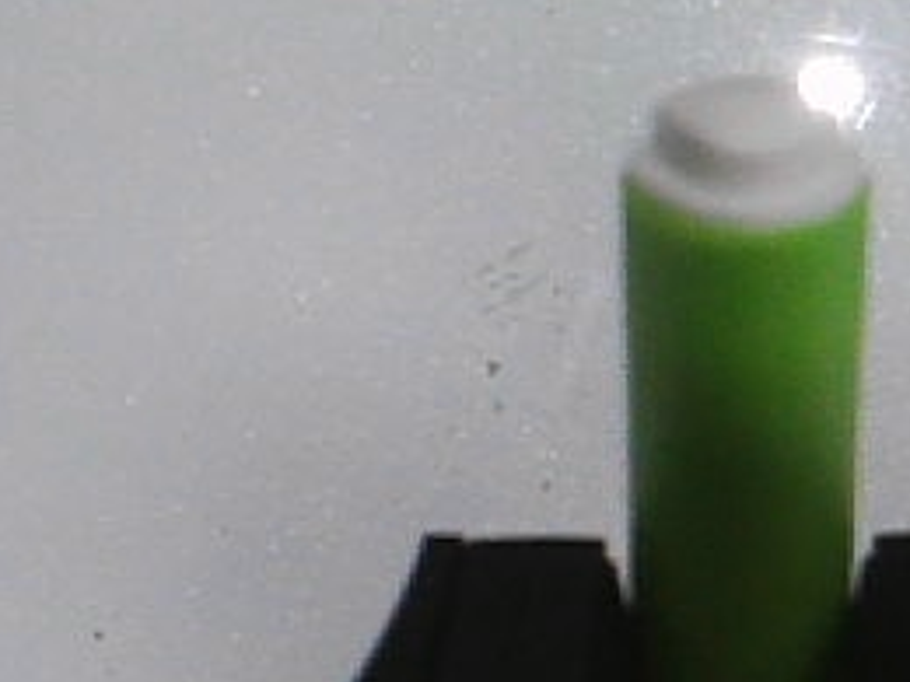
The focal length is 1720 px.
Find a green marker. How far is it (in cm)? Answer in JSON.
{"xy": [750, 190], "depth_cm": 9.8}
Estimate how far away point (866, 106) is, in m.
0.28
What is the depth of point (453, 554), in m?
0.11
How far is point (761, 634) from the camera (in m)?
0.11
